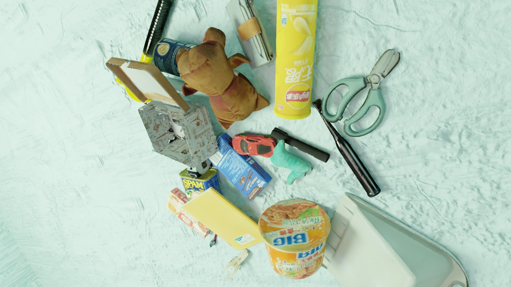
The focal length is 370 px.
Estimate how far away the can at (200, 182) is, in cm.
95.0
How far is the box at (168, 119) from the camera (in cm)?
81.3
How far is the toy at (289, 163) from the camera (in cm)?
77.4
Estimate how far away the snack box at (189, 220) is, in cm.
105.3
